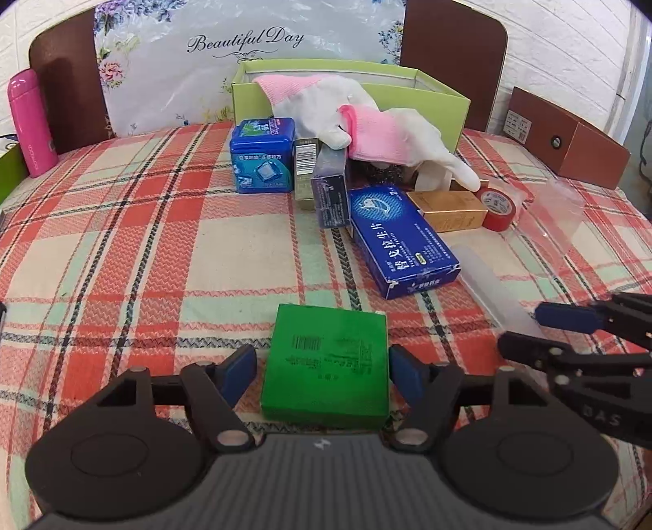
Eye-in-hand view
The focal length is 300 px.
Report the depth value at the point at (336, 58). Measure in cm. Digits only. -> 37.1
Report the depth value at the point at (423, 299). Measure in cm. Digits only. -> 19.7
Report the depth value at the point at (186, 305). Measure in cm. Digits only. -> 18.0
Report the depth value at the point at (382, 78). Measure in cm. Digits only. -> 39.3
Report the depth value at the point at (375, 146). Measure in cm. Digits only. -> 24.8
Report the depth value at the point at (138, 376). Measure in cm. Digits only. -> 8.0
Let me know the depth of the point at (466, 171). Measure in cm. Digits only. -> 23.2
